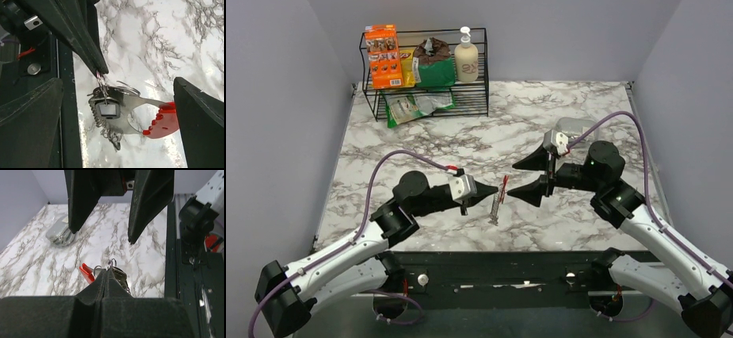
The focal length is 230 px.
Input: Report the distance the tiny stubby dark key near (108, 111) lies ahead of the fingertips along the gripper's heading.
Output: Looks like 0.9 cm.
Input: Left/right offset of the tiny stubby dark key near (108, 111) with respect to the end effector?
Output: 1.0 cm to the left, roughly.
